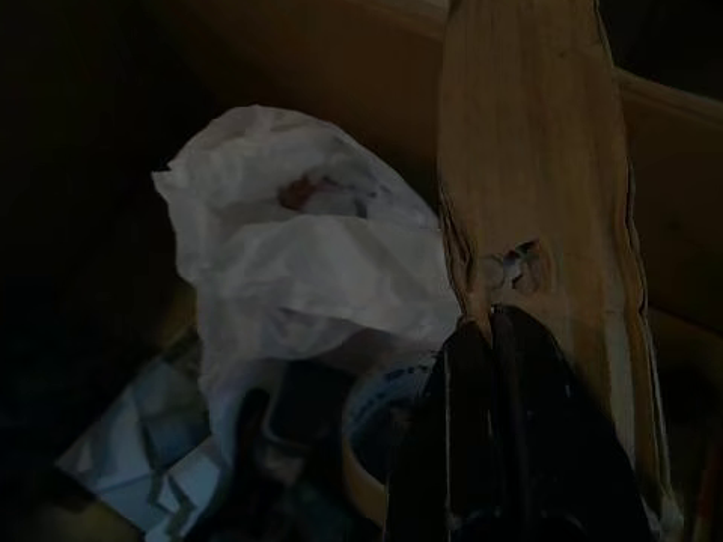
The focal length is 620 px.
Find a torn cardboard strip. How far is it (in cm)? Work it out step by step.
Position in the image: (535, 169)
Opposite edges: (448, 270), (636, 244)
Size in the image = √((636 − 448)² + (270 − 244)²) = 190 px
Physical size ≈ 3.6 cm
Depth = focal length × physical size / size in the image = 620 × 3.6 / 190 = 11.7 cm
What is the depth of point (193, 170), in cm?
27.2
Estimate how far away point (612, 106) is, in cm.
12.8
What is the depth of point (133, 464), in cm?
30.1
